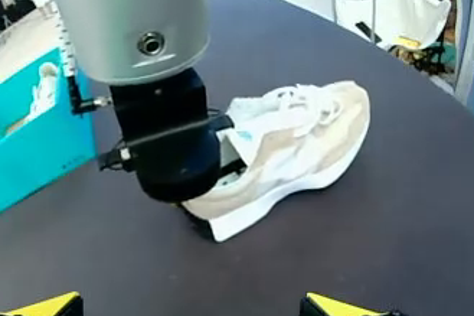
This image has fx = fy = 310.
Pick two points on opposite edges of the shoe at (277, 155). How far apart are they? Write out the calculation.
Actual size ≈ 13.2 cm
Opposite edges: (247, 98), (296, 191)
Apparent size = √((296 − 247)² + (191 − 98)²) = 105 px
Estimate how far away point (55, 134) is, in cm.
50.0
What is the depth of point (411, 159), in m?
0.360
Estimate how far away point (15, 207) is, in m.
0.561
